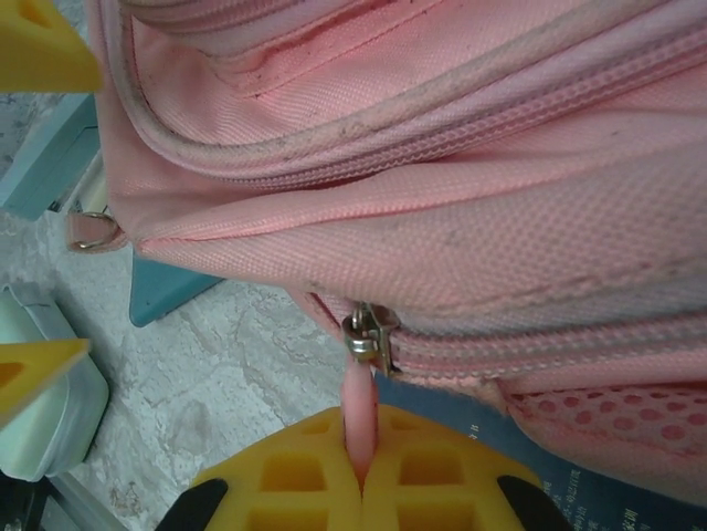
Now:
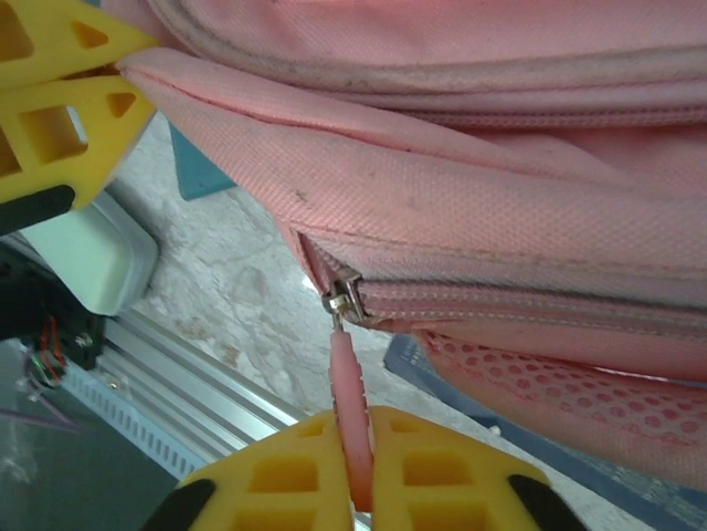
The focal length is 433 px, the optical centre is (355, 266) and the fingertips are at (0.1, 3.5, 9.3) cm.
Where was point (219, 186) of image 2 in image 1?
[167, 301]
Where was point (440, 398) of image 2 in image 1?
out of view
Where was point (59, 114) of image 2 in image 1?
out of view
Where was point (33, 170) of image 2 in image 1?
out of view
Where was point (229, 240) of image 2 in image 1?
[176, 370]
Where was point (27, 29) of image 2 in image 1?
out of view
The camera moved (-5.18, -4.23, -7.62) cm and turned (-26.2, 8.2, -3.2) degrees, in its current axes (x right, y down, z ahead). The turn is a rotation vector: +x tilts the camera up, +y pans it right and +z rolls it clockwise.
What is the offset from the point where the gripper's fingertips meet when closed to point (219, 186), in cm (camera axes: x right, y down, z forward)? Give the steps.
Same point in image 1: (167, 301)
Lens distortion: small
Corrected for the turn = (167, 301) rotated by (26.2, -8.2, 3.2) degrees = (72, 74)
Disparity in x = 72 - 219 = -147 px
Pixels from centre = 72 - 355 = -283 px
Depth = (focal length · move right - pixels from centre · move ahead) / disparity = (433 · (-5.18) - (-283) · (-7.62)) / (-147) = (-2242.94 - 2156.46) / (-147) = -4399.4 / (-147) = 29.9 cm
Right of the camera = (x - centre x) · depth / focal length = (219 - 355) · 29.9 / 433 = -9.4 cm
Down from the camera = (y - centre y) · depth / focal length = (186 - 266) · 29.9 / 433 = -5.5 cm
From the fingertips = (right, down, depth) - fingertips = (-9.4, -5.5, 29.9) - (0.1, 3.5, 9.3) = (-9.5, -9.0, 20.6) cm
Is that point where the fingertips would close? no
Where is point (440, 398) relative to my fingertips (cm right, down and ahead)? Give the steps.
Same point in image 1: out of view, so can't triangulate
Estimated depth ≈ 24.2 cm
Right of the camera = (x - centre x) · depth / focal length = (440 - 355) · 24.2 / 433 = 4.8 cm
Down from the camera = (y - centre y) · depth / focal length = (398 - 266) · 24.2 / 433 = 7.4 cm
From the fingertips = (right, down, depth) - fingertips = (4.8, 7.4, 24.2) - (0.1, 3.5, 9.3) = (4.7, 3.9, 14.9) cm
Is that point where the fingertips would close? no
